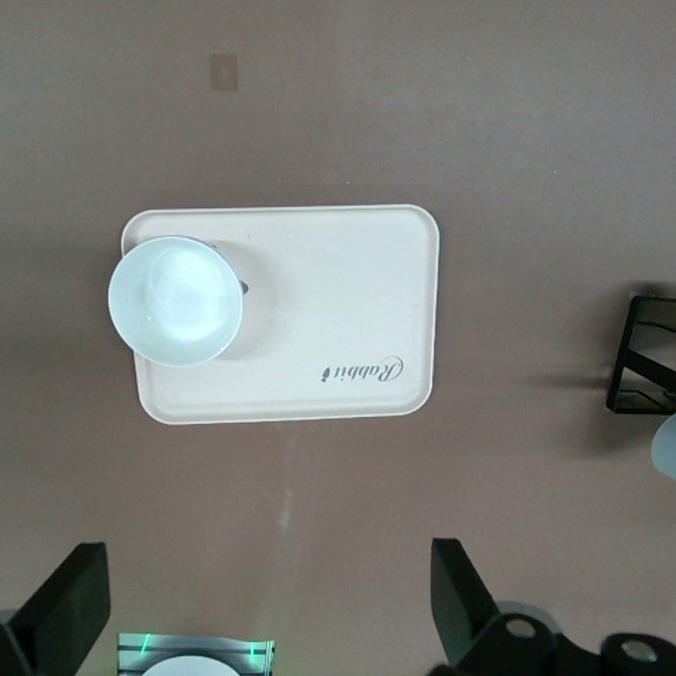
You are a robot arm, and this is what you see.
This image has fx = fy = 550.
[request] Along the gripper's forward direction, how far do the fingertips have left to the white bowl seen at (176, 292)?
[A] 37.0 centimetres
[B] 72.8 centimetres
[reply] [A]
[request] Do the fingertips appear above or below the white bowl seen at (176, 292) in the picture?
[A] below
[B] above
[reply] [A]
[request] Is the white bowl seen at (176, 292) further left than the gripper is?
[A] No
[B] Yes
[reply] [B]
